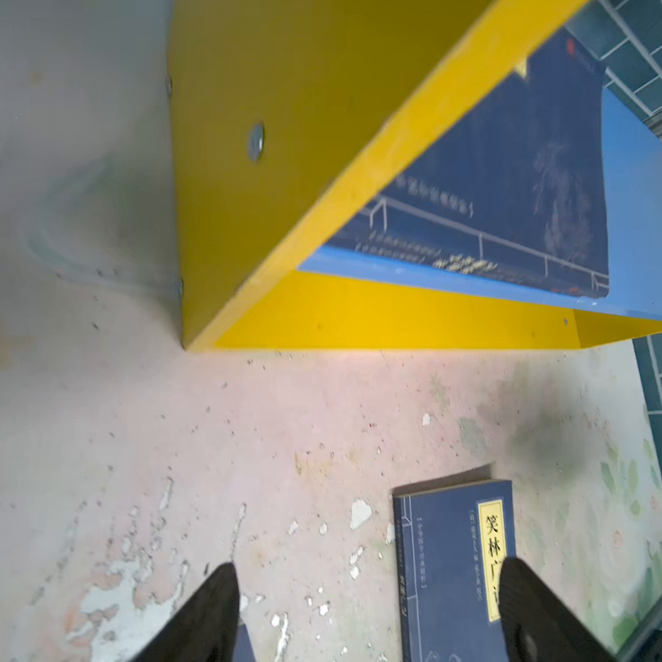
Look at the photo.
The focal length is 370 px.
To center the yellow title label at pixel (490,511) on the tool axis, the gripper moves 116 millimetres to the right and 181 millimetres down.
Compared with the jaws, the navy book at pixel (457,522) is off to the right.
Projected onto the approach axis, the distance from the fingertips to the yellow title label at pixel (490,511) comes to 185 millimetres.
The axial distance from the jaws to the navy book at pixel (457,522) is 166 millimetres.
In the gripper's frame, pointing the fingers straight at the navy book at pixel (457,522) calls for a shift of 80 millimetres to the right and 171 millimetres down.
